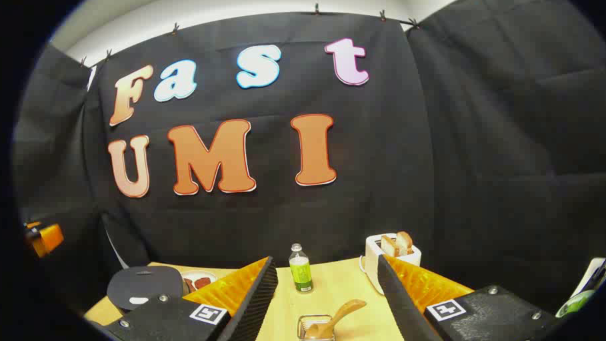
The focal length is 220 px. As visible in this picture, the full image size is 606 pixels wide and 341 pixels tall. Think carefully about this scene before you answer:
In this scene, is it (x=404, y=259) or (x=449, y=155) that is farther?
(x=449, y=155)

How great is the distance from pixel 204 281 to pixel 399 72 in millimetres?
1310

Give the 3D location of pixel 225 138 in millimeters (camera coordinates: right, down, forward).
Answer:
(-302, -137, 776)

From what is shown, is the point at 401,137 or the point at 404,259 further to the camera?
the point at 401,137

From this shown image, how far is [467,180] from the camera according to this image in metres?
0.65

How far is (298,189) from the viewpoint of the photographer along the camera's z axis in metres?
0.82

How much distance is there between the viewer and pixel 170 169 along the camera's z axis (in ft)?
2.52

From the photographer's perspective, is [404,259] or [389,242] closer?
[404,259]

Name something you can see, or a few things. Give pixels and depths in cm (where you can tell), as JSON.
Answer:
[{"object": "wooden spoon", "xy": [337, 315], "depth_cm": 30.0}, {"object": "chopstick holder", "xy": [317, 333]}]

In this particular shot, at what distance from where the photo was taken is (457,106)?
66.0 cm

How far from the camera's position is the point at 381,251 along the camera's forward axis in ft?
1.73

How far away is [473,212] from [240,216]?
0.93m

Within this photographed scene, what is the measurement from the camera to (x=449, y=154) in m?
0.73

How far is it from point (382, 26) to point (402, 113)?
0.57m

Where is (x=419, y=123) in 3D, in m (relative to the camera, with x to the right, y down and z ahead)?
(0.520, -0.237, 0.826)

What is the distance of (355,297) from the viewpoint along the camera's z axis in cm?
52.3

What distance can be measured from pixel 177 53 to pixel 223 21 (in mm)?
287

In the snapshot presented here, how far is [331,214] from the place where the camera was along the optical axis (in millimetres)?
833
